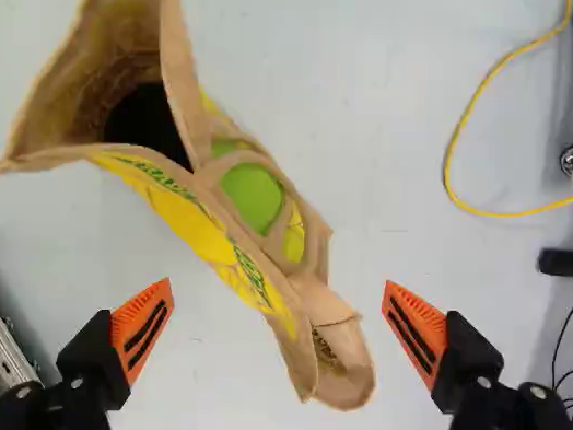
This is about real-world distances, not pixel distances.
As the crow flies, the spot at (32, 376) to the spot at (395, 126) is 85 centimeters.
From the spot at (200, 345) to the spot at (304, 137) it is 49 centimeters.
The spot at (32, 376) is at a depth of 44 centimeters.
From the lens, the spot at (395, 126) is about 57 centimeters away.
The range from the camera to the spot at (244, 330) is 57 centimeters.
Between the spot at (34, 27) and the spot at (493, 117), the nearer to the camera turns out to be the spot at (34, 27).
